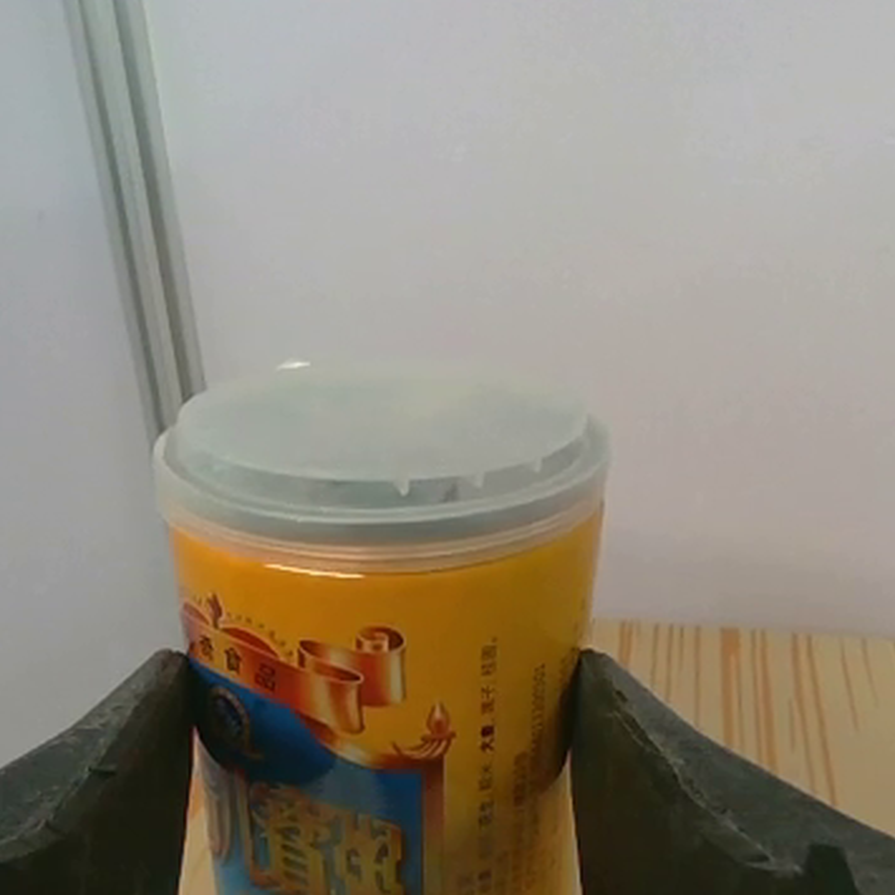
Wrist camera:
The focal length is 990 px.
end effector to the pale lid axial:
1.0 cm
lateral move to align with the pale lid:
Left by 0.9 cm
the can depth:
11.3 cm
